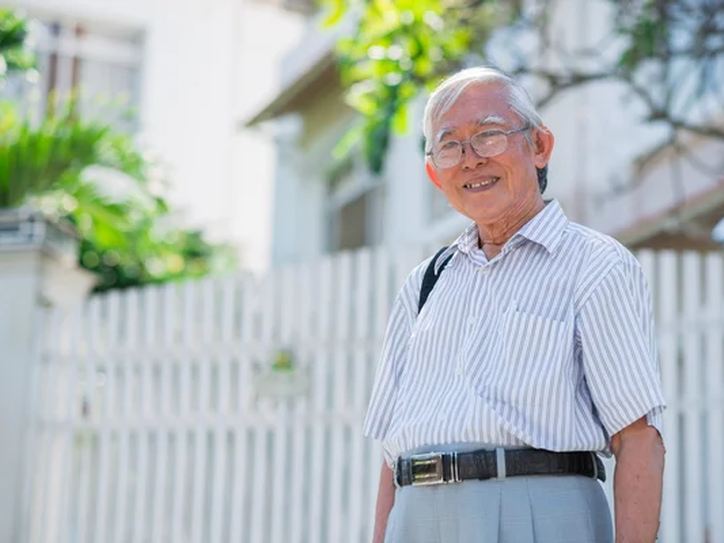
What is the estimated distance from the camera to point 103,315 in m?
6.78

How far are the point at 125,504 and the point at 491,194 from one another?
4320 mm

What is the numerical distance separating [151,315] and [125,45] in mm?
11049

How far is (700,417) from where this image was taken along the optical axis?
5.65 meters

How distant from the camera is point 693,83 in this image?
27.9 feet

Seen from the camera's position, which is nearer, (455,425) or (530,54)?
(455,425)

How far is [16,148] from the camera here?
753 centimetres

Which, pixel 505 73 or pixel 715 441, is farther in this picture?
pixel 715 441

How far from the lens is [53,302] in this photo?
22.6 feet

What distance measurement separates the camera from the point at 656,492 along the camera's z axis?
8.08 feet

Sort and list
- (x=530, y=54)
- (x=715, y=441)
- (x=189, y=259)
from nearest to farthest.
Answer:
1. (x=715, y=441)
2. (x=530, y=54)
3. (x=189, y=259)

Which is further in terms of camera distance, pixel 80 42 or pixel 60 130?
pixel 80 42

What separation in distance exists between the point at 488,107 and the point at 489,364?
54 centimetres

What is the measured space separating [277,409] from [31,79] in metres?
2.97

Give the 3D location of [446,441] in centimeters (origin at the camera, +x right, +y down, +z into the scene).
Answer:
(17, 34, 258)

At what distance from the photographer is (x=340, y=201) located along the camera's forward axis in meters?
13.4

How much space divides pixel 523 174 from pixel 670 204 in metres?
5.89

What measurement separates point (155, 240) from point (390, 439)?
949cm

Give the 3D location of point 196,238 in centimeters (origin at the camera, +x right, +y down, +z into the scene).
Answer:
(-185, -37, 1441)

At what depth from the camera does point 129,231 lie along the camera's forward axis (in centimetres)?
855

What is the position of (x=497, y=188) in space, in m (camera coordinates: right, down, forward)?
(0.29, -0.18, 2.70)

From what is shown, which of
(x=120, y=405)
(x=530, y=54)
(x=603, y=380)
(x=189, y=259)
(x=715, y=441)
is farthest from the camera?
(x=189, y=259)

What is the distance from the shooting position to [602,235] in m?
2.70
